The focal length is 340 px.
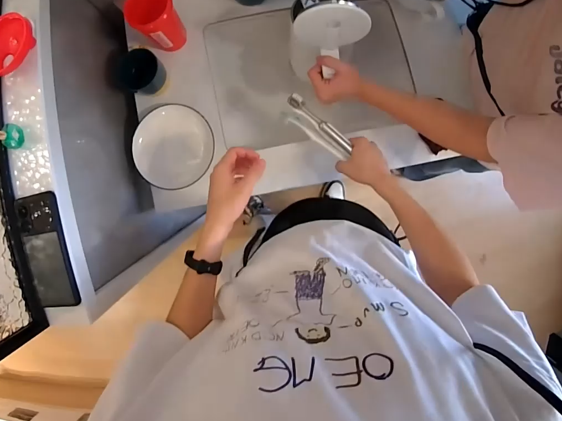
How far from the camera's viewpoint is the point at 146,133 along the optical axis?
66.2 cm

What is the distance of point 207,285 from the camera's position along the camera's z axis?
48.3 centimetres

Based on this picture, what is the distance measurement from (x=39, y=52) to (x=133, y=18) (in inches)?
7.64

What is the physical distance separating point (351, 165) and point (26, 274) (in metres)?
0.561

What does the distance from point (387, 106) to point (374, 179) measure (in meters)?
0.145

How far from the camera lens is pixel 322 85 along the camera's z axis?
57.9cm

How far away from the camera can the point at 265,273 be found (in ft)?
1.515

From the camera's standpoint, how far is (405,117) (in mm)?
587

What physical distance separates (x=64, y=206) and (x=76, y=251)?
6.7 cm

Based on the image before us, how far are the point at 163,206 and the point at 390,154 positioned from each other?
1.639ft

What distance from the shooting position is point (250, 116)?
799 millimetres

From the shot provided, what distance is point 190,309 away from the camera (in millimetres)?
465

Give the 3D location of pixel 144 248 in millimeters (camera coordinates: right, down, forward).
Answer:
(-305, 88, 724)

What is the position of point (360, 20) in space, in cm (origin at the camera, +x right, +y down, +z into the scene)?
(13.5, -29.1, 46.6)

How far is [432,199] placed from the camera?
194.5 cm

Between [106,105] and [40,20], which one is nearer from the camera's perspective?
[40,20]

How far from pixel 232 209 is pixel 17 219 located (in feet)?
1.031

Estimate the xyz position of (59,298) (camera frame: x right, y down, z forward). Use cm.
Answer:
(-30.2, 12.9, 39.1)

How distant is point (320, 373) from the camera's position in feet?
0.832
